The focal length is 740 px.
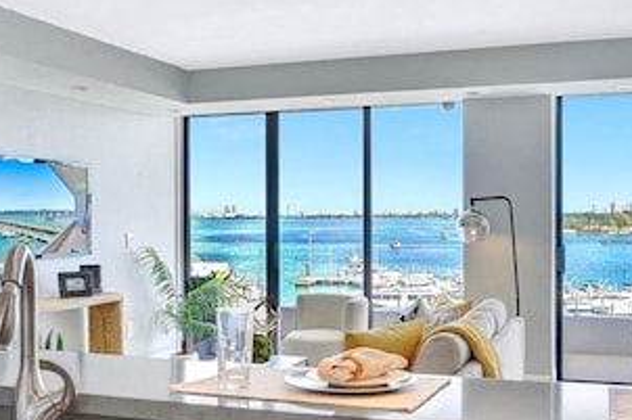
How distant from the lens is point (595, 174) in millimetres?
5618

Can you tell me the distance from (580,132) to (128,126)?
367cm

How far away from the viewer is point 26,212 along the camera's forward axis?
5.12 meters

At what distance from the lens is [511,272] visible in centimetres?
552

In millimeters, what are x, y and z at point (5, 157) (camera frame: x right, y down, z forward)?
(-2023, -338, 5033)

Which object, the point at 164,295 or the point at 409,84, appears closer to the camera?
the point at 409,84

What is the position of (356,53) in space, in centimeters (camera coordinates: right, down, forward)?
(30, -113, 540)

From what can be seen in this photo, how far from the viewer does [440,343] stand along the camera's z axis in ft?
9.67

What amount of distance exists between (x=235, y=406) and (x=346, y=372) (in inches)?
8.9

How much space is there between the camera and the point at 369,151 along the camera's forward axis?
6.34 meters

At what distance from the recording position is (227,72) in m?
5.95

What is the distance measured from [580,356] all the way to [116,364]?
4690 millimetres

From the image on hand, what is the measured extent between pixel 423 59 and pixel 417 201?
1.31 meters

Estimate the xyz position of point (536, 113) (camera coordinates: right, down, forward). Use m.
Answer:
(1.67, -0.72, 5.51)

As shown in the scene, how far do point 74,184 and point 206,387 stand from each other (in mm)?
4406

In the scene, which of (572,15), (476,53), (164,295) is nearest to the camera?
(572,15)

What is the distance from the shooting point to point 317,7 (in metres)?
4.21

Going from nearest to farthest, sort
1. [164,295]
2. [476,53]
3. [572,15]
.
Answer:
[572,15]
[476,53]
[164,295]

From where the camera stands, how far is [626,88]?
204 inches

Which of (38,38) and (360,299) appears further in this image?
(360,299)

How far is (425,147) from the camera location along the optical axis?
6.22m

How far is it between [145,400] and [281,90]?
4.53m

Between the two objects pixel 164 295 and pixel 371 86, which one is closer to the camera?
pixel 371 86
